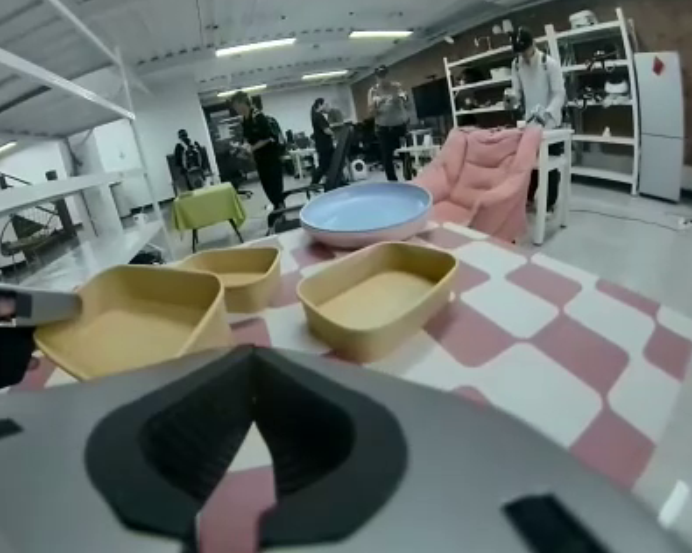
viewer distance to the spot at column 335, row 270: 0.3 m
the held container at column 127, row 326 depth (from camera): 0.2 m
